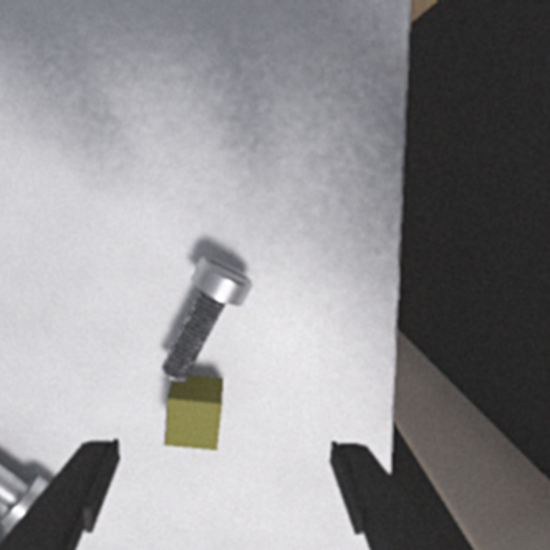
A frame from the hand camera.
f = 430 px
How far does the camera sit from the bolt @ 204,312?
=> 0.218 meters
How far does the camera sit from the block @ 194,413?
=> 0.226 meters
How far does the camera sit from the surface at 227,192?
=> 0.221 meters
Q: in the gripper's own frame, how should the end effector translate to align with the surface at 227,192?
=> 0.000 meters right, 0.052 meters up
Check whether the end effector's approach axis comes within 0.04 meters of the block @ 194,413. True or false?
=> false
